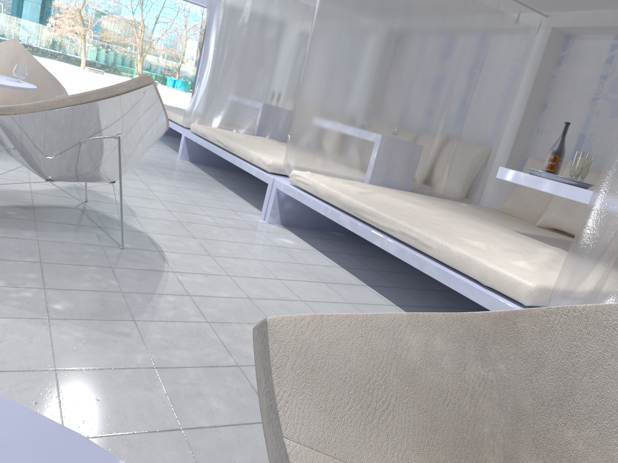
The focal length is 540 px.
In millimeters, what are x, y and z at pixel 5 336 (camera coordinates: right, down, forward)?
(-813, 282, 1431)

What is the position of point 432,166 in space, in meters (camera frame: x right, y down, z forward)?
(0.97, -0.51, 4.19)

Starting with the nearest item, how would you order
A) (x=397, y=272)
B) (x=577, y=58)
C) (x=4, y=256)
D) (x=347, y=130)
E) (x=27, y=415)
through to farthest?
(x=27, y=415)
(x=4, y=256)
(x=397, y=272)
(x=347, y=130)
(x=577, y=58)

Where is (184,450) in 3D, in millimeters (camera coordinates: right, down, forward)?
(-272, 480, 1174)

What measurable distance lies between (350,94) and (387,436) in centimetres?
312

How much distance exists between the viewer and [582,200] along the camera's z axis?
8.36 feet

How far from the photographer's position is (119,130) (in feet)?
7.56

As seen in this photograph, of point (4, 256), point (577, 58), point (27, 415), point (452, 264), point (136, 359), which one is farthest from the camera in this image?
point (577, 58)

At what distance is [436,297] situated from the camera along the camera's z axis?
113 inches

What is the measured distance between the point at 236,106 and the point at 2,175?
2903mm

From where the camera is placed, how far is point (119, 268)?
2116 millimetres

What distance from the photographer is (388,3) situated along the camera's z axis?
3.59 meters

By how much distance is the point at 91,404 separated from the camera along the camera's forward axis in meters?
1.24

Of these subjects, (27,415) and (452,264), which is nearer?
(27,415)

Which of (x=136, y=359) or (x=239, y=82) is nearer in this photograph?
(x=136, y=359)

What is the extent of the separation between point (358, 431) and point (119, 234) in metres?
2.05

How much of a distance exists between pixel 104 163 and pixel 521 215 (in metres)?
3.04

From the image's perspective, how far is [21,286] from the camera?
1.75 m

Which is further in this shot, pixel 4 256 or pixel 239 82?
pixel 239 82

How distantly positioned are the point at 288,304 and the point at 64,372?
40.0 inches

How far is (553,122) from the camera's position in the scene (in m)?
4.34

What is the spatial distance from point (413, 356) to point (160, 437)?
0.64m

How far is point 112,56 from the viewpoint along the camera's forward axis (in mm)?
9060
